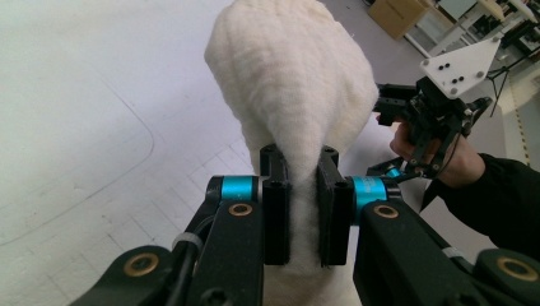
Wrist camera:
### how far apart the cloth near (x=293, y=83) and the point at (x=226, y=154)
7.9 inches

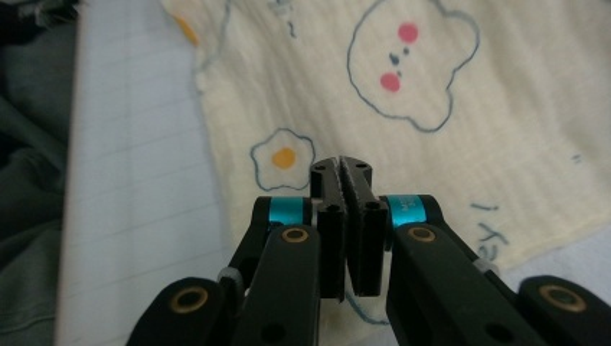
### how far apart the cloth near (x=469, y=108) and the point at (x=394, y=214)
3.3 inches

